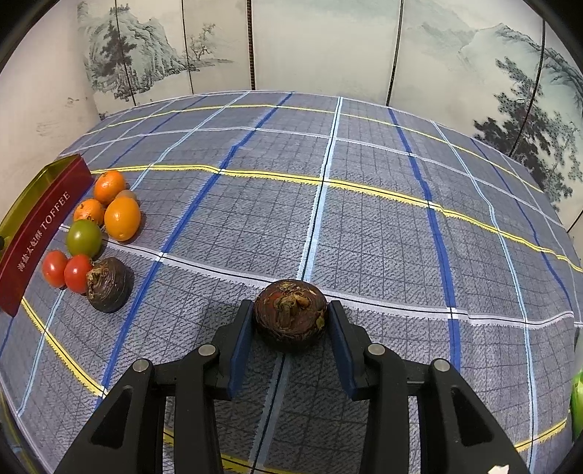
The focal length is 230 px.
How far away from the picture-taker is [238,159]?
0.759 ft

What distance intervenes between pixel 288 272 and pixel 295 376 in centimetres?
6.4

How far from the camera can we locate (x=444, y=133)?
0.339m

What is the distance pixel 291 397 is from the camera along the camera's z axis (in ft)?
0.310

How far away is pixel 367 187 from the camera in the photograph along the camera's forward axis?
0.200 metres

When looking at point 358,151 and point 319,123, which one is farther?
point 319,123

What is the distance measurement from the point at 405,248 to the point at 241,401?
14.9 centimetres

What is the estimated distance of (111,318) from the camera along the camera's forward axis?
0.372 feet

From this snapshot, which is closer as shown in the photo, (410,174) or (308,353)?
(308,353)

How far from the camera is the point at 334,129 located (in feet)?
0.945

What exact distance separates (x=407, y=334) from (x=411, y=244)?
0.072 metres

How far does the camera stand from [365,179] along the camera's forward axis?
20.9 cm

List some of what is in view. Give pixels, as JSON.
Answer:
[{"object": "brown water chestnut", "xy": [290, 314]}]

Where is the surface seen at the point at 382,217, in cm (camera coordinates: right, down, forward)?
(7.5, -1.7, 17.6)

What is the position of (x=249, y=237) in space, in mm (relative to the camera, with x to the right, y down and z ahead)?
(-30, 0, 161)

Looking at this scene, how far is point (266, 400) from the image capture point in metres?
0.093

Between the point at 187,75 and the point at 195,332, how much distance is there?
1.270m

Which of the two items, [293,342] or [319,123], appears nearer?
[293,342]
